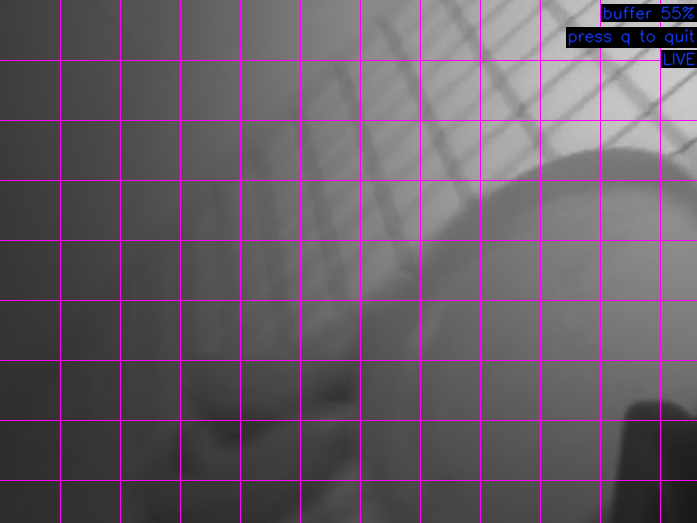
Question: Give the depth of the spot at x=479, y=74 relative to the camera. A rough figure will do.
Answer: Maybe 0.61 meters.

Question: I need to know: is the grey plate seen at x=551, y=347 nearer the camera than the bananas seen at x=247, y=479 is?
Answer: yep

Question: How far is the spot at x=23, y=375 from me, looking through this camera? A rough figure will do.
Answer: That's 0.86 meters.

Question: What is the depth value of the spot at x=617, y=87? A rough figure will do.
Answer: The depth is 0.49 meters.

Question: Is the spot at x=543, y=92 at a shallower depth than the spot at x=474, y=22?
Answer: yep

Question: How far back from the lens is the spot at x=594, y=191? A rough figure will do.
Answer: Roughly 0.44 meters.

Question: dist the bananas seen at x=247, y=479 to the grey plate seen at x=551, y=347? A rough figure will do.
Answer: Around 0.17 meters, point to point.

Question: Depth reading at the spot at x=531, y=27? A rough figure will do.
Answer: Around 0.59 meters.

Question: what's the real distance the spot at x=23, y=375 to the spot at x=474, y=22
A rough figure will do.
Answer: It's about 0.49 meters.

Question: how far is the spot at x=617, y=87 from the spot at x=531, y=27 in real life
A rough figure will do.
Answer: Best guess: 0.12 meters.

